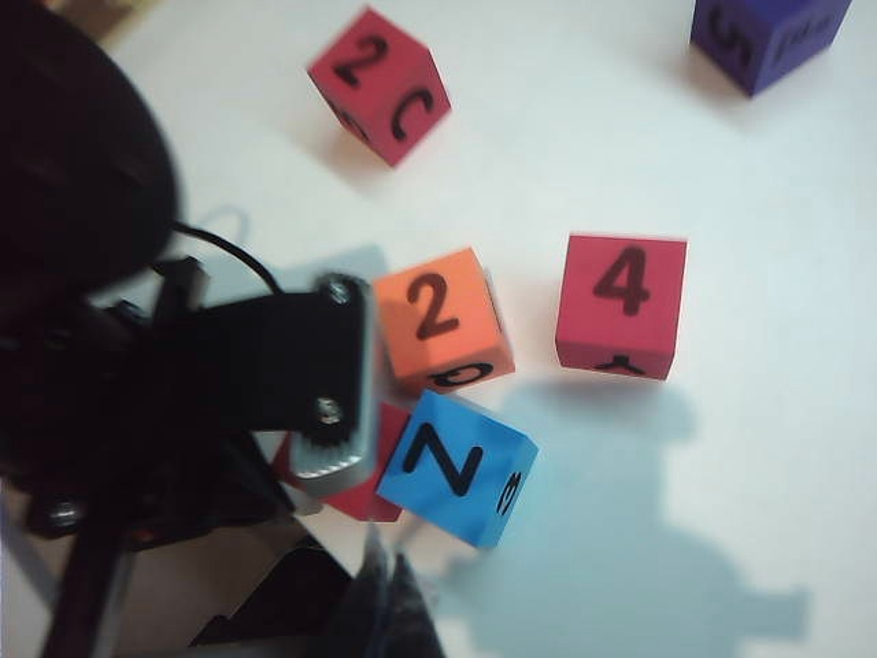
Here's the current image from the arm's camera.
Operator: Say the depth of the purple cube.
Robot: Somewhere near 29.7 centimetres.
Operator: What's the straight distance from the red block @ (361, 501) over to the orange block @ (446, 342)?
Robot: roughly 7.9 centimetres
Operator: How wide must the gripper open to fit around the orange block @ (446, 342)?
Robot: It measures about 5.2 centimetres.
